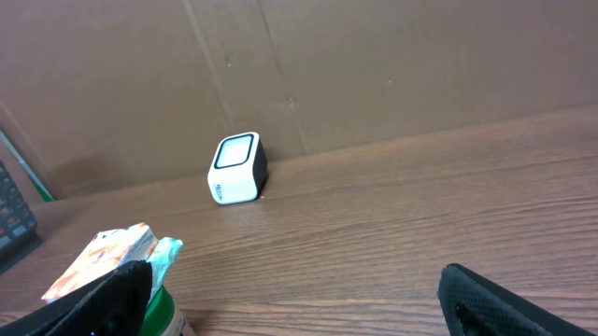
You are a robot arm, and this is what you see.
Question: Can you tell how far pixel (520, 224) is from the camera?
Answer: 32.6 cm

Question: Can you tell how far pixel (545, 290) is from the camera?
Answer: 25.6 cm

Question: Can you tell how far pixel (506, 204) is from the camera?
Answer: 35.7 cm

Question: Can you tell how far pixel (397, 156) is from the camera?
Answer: 53.9 cm

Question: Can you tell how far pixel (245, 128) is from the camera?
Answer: 66.1 cm

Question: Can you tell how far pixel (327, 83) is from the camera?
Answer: 58.0 cm

